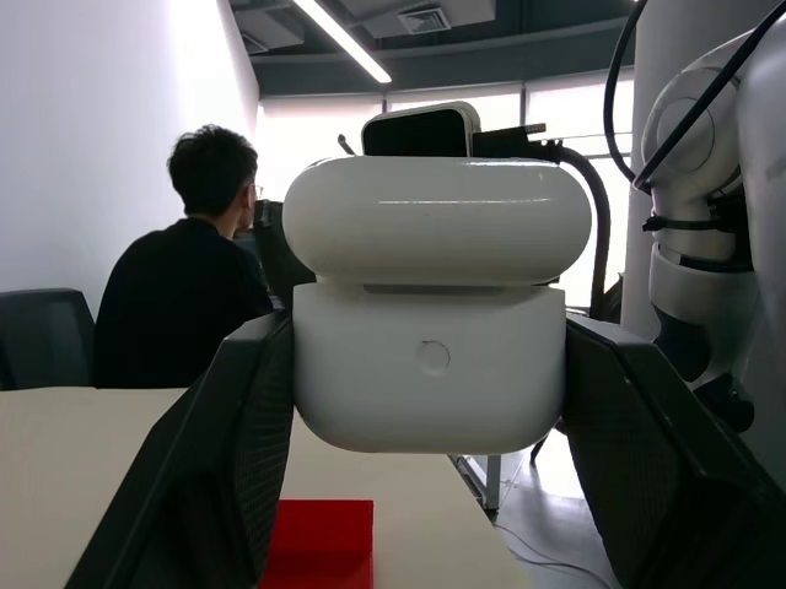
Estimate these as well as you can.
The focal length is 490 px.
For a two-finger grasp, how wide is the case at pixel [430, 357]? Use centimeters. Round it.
around 5 cm
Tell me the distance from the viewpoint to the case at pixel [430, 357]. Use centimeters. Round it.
around 9 cm
